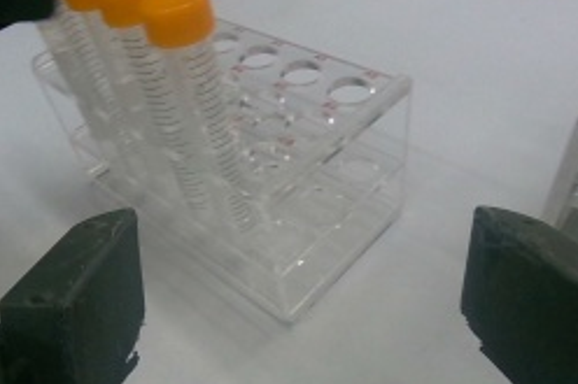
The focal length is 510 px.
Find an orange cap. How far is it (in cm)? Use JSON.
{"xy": [175, 8], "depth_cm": 14.0}
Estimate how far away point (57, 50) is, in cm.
21.7
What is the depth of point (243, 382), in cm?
19.7
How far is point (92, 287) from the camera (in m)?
0.079
